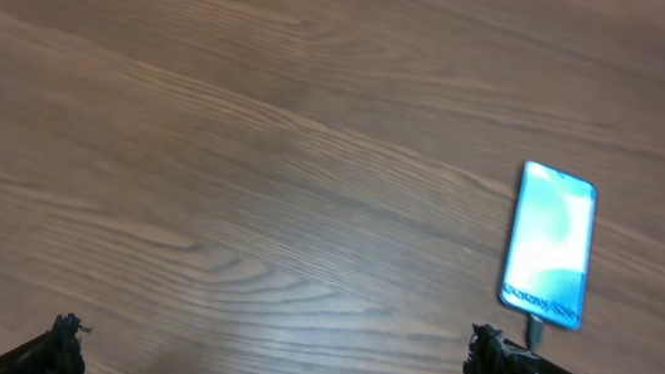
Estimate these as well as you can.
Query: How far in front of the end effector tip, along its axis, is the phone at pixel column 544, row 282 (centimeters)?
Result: ~24.0 centimeters
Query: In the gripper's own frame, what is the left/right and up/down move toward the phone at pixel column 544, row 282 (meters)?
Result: right 0.247 meters, down 0.158 meters
